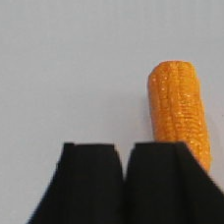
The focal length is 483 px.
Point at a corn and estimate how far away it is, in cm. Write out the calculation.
Pixel: (179, 109)
Edges: (151, 121), (205, 114)
Apparent size = √((205 - 151)² + (121 - 114)²) = 54 px
True size ≈ 4.1 cm
Depth = focal length × true size / apparent size = 483 × 4.1 / 54 = 36.7 cm
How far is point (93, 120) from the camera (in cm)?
42.5
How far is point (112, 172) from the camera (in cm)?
10.3
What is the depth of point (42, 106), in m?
0.448
